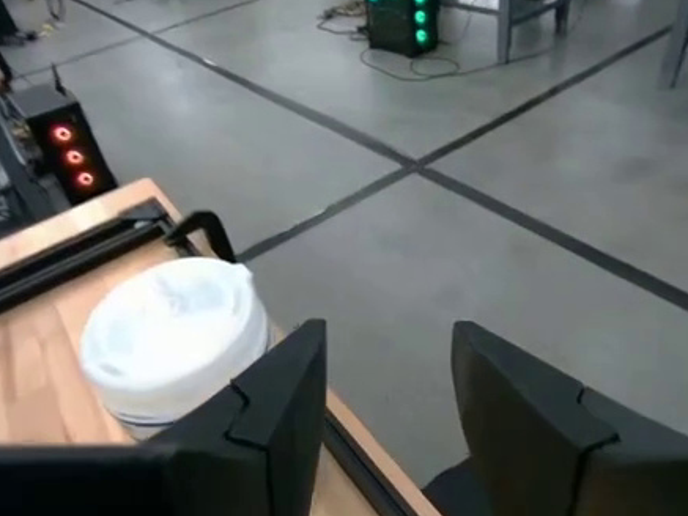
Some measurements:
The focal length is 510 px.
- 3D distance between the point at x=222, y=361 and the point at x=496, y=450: 0.7 ft.
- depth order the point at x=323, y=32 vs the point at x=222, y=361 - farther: The point at x=323, y=32.
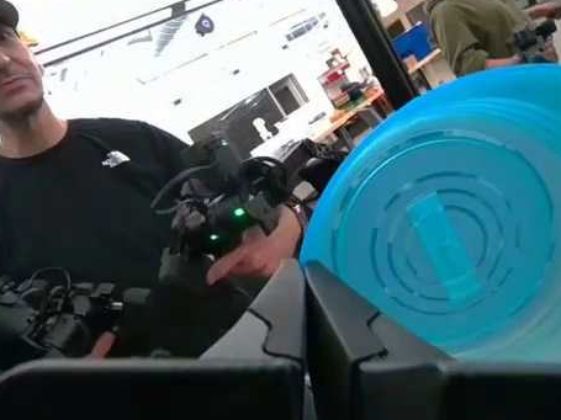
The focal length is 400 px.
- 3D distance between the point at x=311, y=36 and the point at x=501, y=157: 16.2 ft.
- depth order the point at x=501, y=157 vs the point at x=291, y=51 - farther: The point at x=291, y=51.
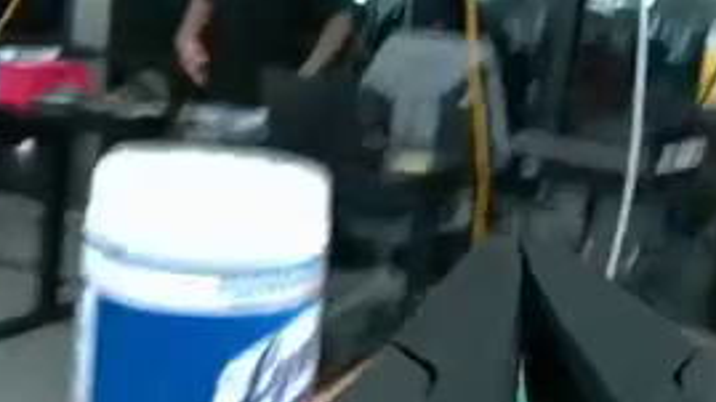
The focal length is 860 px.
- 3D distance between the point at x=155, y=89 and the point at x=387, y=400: 10.1 ft.
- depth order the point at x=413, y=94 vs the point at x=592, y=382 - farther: The point at x=413, y=94.
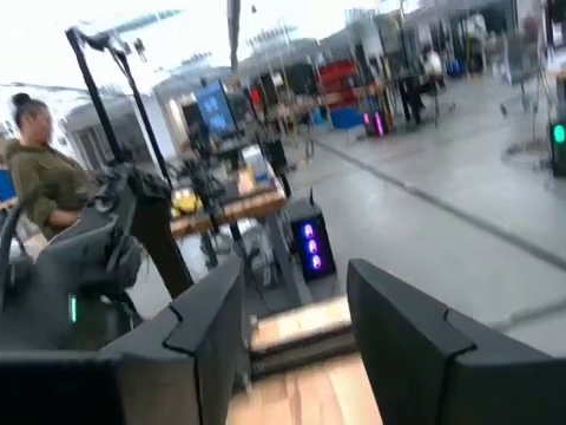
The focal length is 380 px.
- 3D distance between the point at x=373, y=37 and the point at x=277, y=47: 4.9 ft.
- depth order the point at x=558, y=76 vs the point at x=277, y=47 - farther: The point at x=277, y=47.
